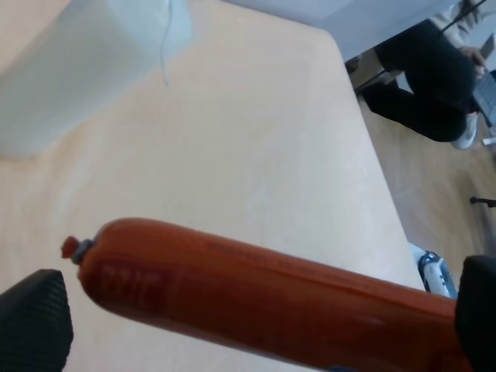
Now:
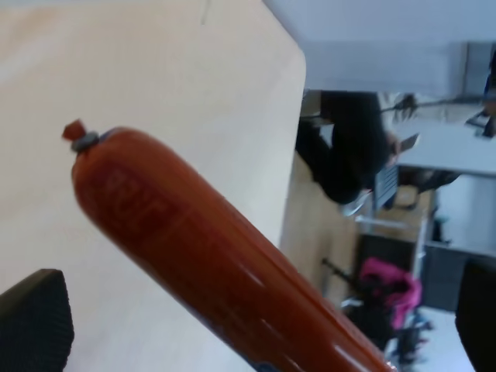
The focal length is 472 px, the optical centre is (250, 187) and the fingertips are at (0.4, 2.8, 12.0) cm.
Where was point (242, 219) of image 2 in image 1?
[254, 252]
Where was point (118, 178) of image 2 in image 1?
[109, 273]
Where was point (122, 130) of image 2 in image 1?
[105, 227]
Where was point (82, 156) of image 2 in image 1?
[79, 266]
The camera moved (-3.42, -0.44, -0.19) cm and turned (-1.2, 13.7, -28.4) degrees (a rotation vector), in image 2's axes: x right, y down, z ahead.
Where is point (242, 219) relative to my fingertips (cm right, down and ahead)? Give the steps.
Same point in image 1: (254, 252)
Lens distortion: small
Without the rotation = (254, 252) rotated by (1.2, -13.7, 28.4) degrees = (114, 210)
Disparity in x = 114 - 242 = -128 px
Pixels from centre = 114 - 250 = -136 px
Depth = (focal length · move right - pixels from centre · move ahead) / disparity = (472 · (-3.42) - (-136) · (-0.19)) / (-128) = (-1614.24 - 25.84) / (-128) = -1640.08 / (-128) = 12.8 cm
Right of the camera = (x - centre x) · depth / focal length = (242 - 250) · 12.8 / 472 = -0.2 cm
Down from the camera = (y - centre y) · depth / focal length = (219 - 187) · 12.8 / 472 = 0.9 cm
Offset = (right, down, depth) - fingertips = (-0.2, 0.9, 12.8) - (0.4, 2.8, 12.0) = (-0.6, -1.9, 0.8) cm
Between the fingers? no
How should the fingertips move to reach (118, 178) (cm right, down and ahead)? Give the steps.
Same point in image 1: (109, 273)
Lens distortion: small
Without the rotation = (109, 273) rotated by (1.2, -13.7, 28.4) degrees = (-47, 157)
Disparity in x = -47 - 118 = -165 px
Pixels from centre = -47 - 250 = -297 px
Depth = (focal length · move right - pixels from centre · move ahead) / disparity = (472 · (-3.42) - (-297) · (-0.19)) / (-165) = (-1614.24 - 56.43) / (-165) = -1670.67 / (-165) = 10.1 cm
Right of the camera = (x - centre x) · depth / focal length = (118 - 250) · 10.1 / 472 = -2.8 cm
Down from the camera = (y - centre y) · depth / focal length = (178 - 187) · 10.1 / 472 = -0.2 cm
Offset = (right, down, depth) - fingertips = (-2.8, -0.2, 10.1) - (0.4, 2.8, 12.0) = (-3.2, -3.0, -1.9) cm
Between the fingers? no
